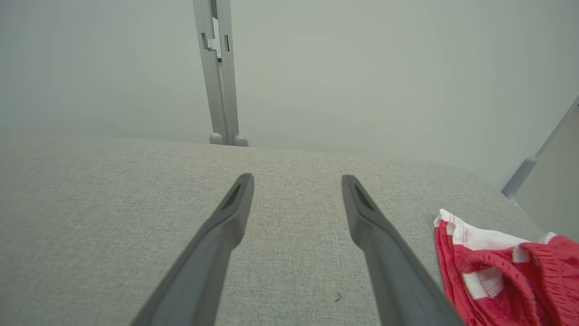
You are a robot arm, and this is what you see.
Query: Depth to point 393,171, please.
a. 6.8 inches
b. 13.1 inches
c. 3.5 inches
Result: b.
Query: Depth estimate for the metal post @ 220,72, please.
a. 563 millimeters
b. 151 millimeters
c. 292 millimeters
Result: a.
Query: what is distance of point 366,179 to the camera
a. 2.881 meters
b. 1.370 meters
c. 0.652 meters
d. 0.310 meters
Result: d.
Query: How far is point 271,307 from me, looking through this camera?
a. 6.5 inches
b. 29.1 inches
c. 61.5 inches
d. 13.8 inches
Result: a.
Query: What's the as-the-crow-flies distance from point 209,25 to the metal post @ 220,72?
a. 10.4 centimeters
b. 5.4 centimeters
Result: a.
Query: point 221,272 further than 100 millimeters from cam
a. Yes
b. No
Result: b.
